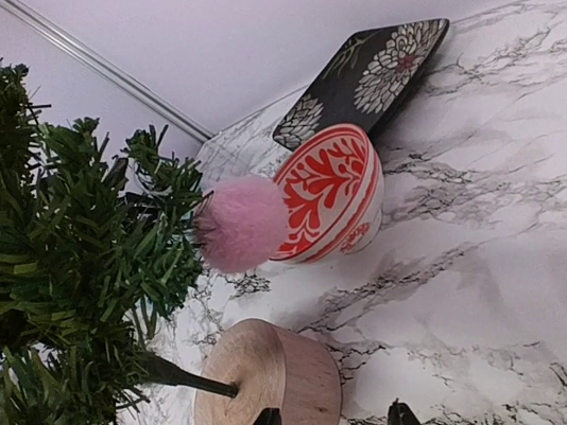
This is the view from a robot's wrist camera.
After giving the photo a quarter turn to the right, is the gripper below or above the pink pompom at (241, 222)?

below

Is 'go left' good advice for getting the gripper to the pink pompom at (241, 222), judging by the camera view?

yes

